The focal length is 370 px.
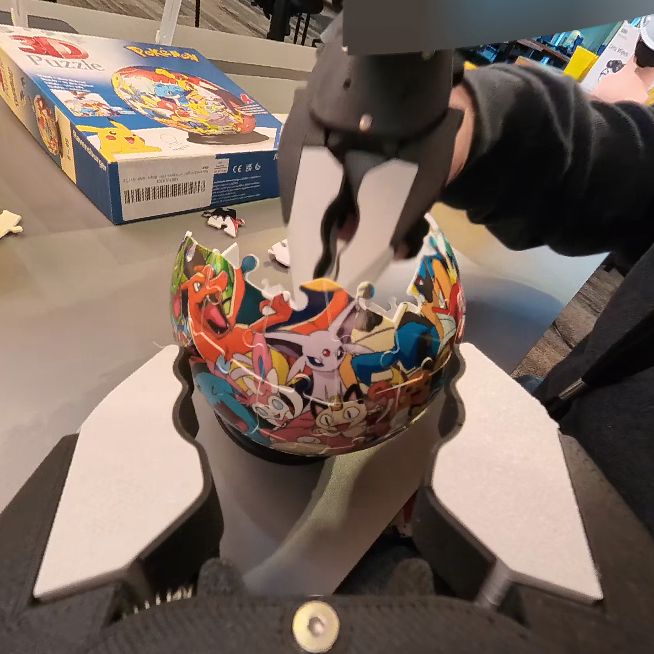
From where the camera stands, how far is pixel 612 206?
30.0cm

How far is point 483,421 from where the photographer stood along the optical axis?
0.087m

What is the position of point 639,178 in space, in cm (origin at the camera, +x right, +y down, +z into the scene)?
(22.9, -10.6, 29.2)

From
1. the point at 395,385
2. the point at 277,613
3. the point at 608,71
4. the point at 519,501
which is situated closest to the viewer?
the point at 277,613

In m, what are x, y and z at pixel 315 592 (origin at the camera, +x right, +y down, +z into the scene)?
(-0.005, 0.121, 0.153)

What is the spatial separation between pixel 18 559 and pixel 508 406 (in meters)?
0.105

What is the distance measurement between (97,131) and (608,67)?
6.974 feet

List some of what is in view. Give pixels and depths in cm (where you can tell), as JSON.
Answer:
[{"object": "black stand", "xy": [288, 454]}, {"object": "half-built puzzle ball", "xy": [317, 359], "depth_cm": 11.6}, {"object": "dark sleeve", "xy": [569, 160], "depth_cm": 28.0}, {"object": "blue puzzle box", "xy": [146, 122], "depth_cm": 29.9}]

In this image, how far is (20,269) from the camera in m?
0.225

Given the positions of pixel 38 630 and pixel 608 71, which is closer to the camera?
pixel 38 630

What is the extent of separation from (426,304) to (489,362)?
28mm

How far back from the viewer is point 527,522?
63mm

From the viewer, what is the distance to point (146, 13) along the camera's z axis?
313.3 cm

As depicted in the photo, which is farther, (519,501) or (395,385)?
(395,385)

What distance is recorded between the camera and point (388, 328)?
11.8 cm

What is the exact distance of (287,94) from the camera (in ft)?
2.049

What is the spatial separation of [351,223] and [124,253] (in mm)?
160

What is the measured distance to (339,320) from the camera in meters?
0.115
